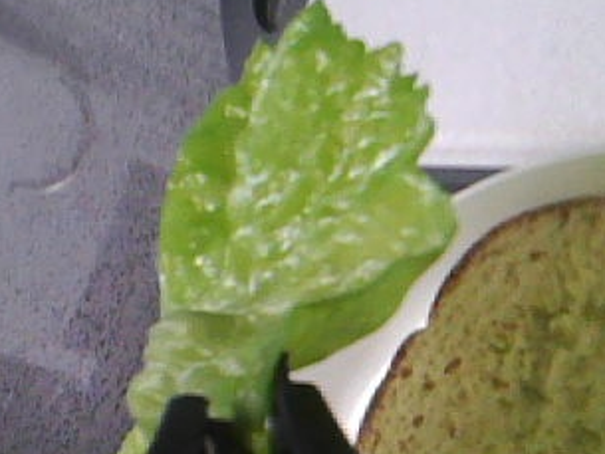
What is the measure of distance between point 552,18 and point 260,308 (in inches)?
6.95

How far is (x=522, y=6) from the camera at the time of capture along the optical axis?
0.293 m

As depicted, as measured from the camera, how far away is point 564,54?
0.893 feet

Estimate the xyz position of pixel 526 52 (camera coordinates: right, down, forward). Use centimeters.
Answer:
(6.4, -5.0, 28.3)

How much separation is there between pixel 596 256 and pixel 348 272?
9.7 cm

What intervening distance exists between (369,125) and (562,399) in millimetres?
88

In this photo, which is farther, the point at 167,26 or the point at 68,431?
the point at 167,26

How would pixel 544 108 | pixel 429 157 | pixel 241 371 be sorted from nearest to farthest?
pixel 241 371
pixel 544 108
pixel 429 157

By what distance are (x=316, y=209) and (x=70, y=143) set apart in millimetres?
412

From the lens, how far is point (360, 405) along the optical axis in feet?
0.855

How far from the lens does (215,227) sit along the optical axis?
0.152 meters

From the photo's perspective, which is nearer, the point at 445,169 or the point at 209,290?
the point at 209,290

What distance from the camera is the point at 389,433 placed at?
0.237 metres

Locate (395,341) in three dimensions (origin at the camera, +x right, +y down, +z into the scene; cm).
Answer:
(2.4, 3.0, 26.0)

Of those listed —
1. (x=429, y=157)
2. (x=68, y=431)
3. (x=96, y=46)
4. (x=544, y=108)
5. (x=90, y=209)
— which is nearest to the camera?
(x=544, y=108)

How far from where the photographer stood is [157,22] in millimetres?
506

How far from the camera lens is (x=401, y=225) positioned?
133mm

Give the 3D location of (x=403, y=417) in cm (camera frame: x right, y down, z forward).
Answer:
(2.4, 4.5, 23.5)

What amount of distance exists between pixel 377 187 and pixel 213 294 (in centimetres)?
3.0

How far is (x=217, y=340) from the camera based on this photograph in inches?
5.56

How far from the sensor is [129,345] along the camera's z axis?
15.54 inches

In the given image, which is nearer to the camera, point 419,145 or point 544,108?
point 419,145

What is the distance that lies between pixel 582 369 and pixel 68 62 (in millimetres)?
449
